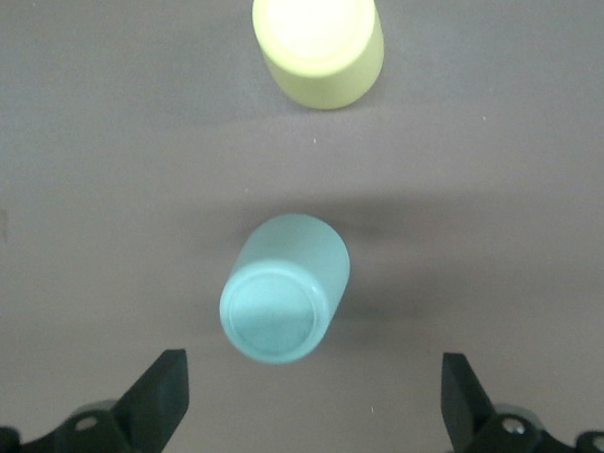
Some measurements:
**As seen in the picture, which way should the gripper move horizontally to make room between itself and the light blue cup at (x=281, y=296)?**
right

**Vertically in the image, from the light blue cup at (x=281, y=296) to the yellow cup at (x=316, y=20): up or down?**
up

